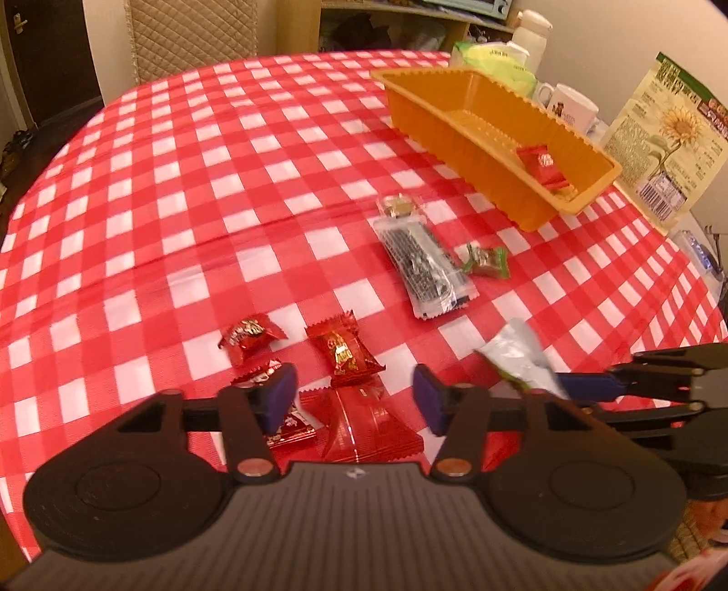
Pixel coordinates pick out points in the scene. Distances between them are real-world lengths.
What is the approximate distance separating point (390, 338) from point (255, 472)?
17.5cm

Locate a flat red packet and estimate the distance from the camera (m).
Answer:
(368, 428), 0.153 m

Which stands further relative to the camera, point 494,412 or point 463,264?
point 463,264

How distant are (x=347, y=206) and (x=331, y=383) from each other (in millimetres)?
159

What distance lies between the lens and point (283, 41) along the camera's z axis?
1.026 metres

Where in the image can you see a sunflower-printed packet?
(669, 150)

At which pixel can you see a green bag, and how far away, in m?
(495,62), 0.422 m

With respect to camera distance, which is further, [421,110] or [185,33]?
[185,33]

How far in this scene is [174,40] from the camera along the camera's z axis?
0.740m

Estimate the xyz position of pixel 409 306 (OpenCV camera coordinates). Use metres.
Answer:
(0.039, 0.013, 0.242)

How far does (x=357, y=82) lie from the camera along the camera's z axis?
0.458 m

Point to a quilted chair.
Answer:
(191, 36)

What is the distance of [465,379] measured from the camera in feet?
0.708

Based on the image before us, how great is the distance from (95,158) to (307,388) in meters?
0.383

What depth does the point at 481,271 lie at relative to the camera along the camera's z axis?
0.862ft

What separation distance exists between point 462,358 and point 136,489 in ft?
0.700

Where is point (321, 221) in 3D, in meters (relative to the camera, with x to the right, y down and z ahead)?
(-0.027, -0.055, 0.275)

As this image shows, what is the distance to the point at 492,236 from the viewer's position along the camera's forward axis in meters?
0.294

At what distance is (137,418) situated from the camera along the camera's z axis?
0.073 metres

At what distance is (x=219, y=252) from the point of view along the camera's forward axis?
24.5 cm
